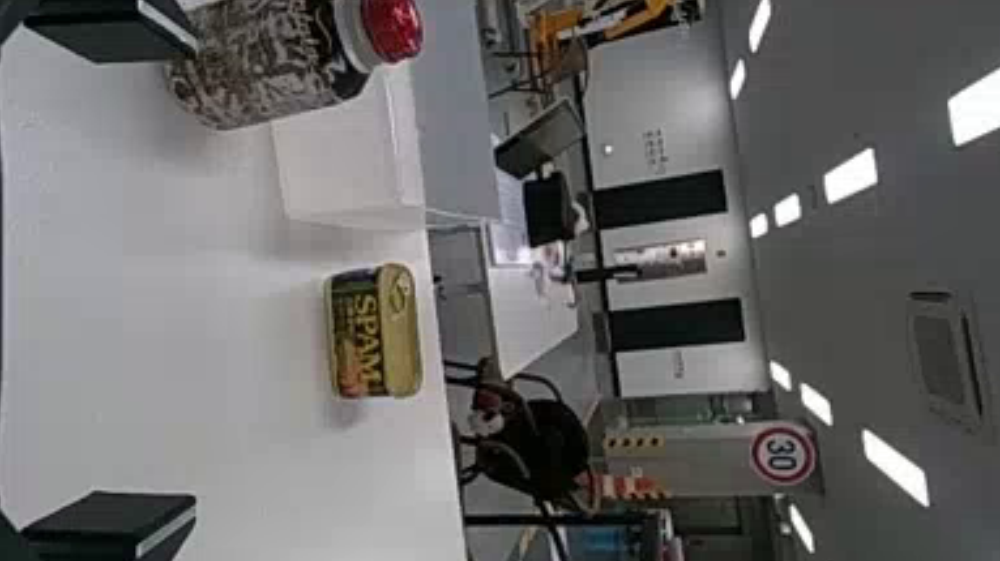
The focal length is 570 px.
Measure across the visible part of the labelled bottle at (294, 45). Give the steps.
Actual size ≈ 13.5 cm
Endpoints: (169, 77), (419, 14)
Size in pixels = √((419 − 169)² + (77 − 14)²) = 258 px
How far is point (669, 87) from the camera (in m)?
6.79
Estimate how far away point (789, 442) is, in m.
4.18
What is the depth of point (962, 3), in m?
2.95
